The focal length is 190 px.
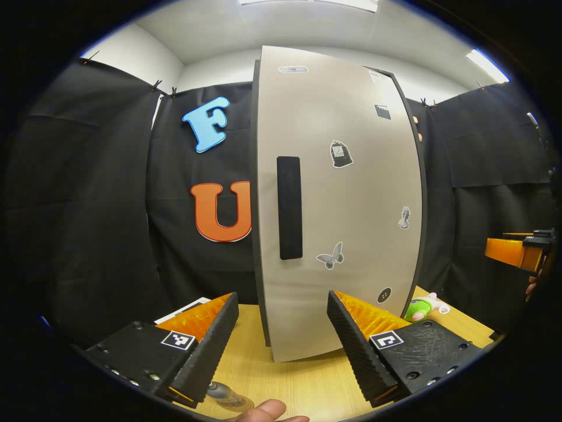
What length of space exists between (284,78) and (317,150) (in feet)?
0.611

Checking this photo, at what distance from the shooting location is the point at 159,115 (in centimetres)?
73.9

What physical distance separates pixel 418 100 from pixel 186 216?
161.1cm

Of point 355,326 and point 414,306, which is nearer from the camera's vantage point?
point 355,326

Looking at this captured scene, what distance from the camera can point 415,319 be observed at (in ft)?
1.275

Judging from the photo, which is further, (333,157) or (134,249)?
(134,249)

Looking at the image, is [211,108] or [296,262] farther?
[211,108]

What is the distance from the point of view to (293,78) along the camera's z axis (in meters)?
0.276

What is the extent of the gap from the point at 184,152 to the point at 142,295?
80.6cm

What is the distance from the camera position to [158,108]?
28.66 inches

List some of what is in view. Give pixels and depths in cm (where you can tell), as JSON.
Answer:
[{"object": "beige cabinet door", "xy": [335, 205], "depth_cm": 30.5}, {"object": "clear bottle", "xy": [227, 400]}, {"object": "wooden table", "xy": [301, 390]}]

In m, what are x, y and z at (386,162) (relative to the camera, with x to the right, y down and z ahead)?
(0.197, -0.106, 0.303)

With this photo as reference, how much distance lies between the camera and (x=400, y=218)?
317 mm

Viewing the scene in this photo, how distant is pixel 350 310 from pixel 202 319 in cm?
10.5

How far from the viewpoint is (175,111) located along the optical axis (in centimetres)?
76.9

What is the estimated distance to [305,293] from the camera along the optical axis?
319 mm

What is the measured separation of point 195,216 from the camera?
771mm

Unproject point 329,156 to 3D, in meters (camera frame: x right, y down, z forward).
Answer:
(0.082, -0.105, 0.296)
